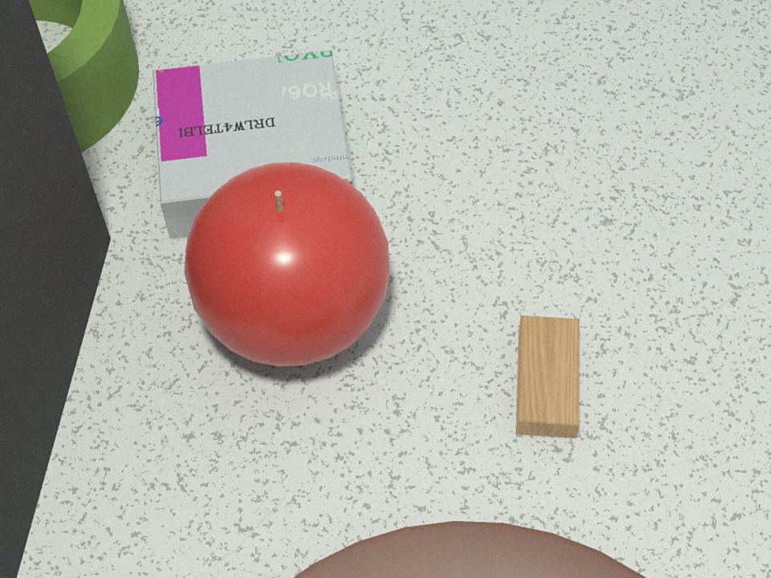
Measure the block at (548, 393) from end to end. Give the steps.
Physical span ≈ 4.9 cm
Edges: (547, 436), (550, 317)
Span in the image = √((550 − 547)² + (436 − 317)²) = 119 px
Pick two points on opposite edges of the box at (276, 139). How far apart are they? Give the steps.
Physical span ≈ 8.0 cm
Edges: (158, 154), (343, 131)
Span in the image = √((343 − 158)² + (154 − 131)²) = 186 px
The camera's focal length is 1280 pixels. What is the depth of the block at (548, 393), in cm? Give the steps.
Distance = focal length × physical span ÷ span in the image = 1280 × 4.9 ÷ 119 = 52.7 cm
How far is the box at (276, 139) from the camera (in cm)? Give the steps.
Distance = focal length × physical span ÷ span in the image = 1280 × 8.0 ÷ 186 = 55.1 cm
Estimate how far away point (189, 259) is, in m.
0.484
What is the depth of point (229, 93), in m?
0.561
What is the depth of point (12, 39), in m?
0.421
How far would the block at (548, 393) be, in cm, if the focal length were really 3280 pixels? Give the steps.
Distance = focal length × physical span ÷ span in the image = 3280 × 4.9 ÷ 119 = 135.1 cm
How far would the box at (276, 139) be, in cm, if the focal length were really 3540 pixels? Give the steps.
Distance = focal length × physical span ÷ span in the image = 3540 × 8.0 ÷ 186 = 152.3 cm
